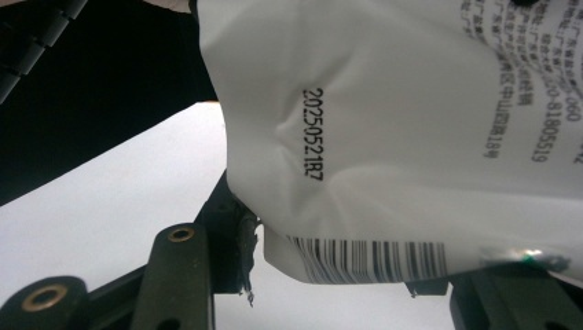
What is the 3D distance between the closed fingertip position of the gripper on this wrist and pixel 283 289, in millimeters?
125

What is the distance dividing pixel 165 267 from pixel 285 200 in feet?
0.096

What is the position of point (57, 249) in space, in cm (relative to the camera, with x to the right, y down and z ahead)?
(-20.9, 7.6, 26.5)

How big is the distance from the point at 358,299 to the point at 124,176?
309 millimetres

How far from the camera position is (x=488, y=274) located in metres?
0.061

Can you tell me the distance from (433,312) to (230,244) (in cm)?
16.5

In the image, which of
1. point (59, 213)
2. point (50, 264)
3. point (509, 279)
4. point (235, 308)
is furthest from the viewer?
point (59, 213)

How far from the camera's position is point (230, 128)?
0.074 m

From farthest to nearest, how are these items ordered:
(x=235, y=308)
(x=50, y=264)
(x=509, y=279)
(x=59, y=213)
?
1. (x=59, y=213)
2. (x=50, y=264)
3. (x=235, y=308)
4. (x=509, y=279)

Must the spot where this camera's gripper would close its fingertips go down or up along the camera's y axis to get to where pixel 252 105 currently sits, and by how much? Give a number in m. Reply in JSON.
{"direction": "up", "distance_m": 0.020}

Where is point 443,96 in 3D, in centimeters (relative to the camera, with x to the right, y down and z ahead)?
(3.0, -1.3, 5.9)

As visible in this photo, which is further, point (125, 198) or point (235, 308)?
point (125, 198)

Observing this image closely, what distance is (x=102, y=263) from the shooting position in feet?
0.801

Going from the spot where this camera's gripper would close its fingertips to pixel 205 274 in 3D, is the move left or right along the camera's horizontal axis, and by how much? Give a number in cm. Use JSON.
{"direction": "left", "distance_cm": 2.6}

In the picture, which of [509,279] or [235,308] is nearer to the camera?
[509,279]

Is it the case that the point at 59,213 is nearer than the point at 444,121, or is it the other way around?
the point at 444,121

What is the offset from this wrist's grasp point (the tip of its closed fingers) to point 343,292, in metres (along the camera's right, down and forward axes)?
(0.026, 0.079, 0.088)

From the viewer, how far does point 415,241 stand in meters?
0.065

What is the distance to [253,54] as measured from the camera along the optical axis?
63mm

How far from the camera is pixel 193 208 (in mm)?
297

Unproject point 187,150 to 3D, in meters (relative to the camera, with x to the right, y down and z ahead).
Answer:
(-0.142, -0.019, 0.409)

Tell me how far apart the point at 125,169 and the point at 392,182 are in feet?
1.279

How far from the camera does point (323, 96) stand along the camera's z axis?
6.5 cm

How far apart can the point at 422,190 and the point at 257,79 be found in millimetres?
44

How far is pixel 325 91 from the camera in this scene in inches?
2.53

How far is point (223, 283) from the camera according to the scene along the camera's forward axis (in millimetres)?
78
